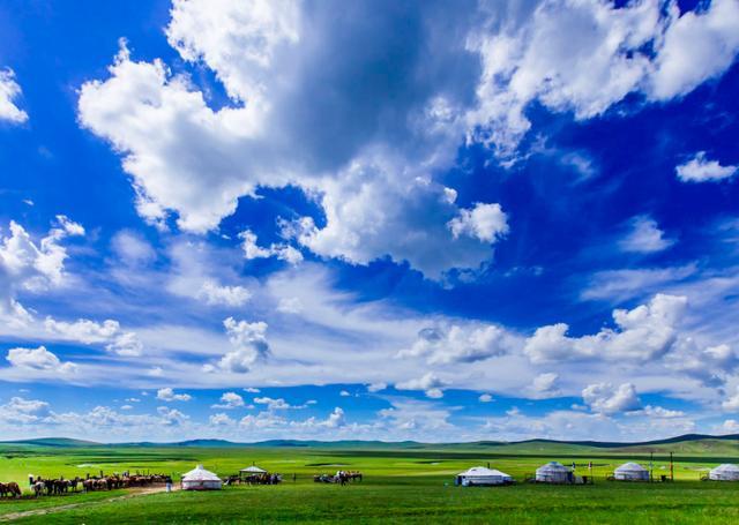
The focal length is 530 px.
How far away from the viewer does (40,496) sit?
66.0m

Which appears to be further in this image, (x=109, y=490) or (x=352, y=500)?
(x=109, y=490)

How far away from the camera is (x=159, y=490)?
75.8 m

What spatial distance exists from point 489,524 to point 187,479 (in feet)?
174

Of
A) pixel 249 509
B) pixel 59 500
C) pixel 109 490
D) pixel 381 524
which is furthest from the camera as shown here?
pixel 109 490

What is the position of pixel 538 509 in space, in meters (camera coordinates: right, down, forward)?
(16.10, 23.52, 50.66)

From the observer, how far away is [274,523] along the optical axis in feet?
137

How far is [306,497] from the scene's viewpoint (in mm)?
63406

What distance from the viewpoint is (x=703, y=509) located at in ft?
164

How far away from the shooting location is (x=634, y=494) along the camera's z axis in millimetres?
67562

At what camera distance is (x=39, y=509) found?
51500 millimetres

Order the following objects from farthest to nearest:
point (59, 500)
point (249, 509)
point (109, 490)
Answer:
point (109, 490)
point (59, 500)
point (249, 509)

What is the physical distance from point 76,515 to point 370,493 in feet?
116

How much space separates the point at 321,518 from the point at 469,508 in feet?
50.1

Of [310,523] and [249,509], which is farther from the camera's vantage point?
[249,509]

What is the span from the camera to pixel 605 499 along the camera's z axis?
60.5 m

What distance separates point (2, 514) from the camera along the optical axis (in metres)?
47.2

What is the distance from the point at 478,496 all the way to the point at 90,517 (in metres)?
42.1

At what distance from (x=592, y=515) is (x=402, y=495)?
25.5 meters

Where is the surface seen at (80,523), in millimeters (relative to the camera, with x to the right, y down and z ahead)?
(-22263, 20086, 40969)

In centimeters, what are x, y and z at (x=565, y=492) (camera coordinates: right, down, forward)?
(2641, 3100, 7181)

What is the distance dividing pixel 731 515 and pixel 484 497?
25.2m
